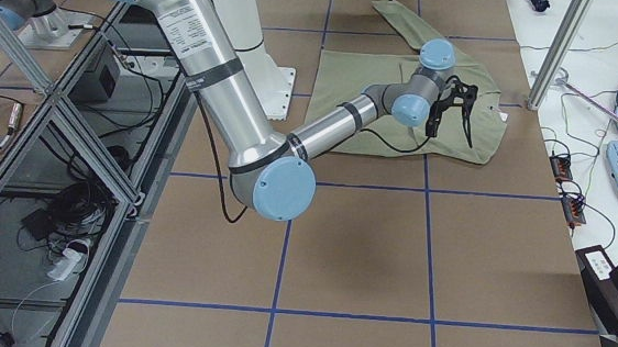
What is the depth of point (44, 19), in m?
1.66
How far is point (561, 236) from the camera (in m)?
1.15
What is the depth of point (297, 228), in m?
1.16
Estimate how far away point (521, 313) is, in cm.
101.6
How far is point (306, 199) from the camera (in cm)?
73.2
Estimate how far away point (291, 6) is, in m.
1.81
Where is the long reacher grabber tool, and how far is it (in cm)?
(562, 80), 167.4 cm
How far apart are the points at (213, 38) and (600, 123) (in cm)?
148.6
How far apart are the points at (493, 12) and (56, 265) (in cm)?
226.5
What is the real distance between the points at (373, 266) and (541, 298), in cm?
43.7
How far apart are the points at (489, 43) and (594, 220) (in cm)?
81.7
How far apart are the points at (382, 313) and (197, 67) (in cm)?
70.3
